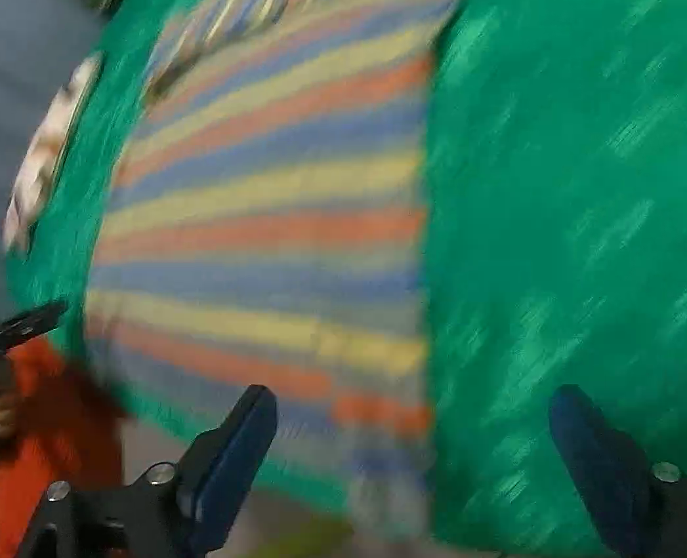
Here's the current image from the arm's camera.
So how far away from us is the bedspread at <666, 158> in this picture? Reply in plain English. In camera coordinates, the bedspread at <666, 158> has a depth of 0.109 m.
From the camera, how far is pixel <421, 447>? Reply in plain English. By my estimate, pixel <421, 447> is 0.149 m from the camera.
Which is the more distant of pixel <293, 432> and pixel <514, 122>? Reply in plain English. Comparing pixel <514, 122> and pixel <293, 432>, the more distant object is pixel <293, 432>.
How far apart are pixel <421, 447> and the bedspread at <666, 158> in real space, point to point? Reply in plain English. The bedspread at <666, 158> lies at a distance from pixel <421, 447> of about 0.148 m.
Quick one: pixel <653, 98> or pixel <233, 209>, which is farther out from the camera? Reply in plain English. From the camera's viewpoint, the farther of pixel <233, 209> and pixel <653, 98> is pixel <233, 209>.
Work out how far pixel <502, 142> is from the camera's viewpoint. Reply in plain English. The camera sees pixel <502, 142> at a depth of 0.150 m.
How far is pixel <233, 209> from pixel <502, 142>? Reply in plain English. The estimated distance from pixel <502, 142> to pixel <233, 209> is 0.158 m.
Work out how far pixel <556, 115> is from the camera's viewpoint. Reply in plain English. The estimated depth of pixel <556, 115> from the camera is 0.138 m.
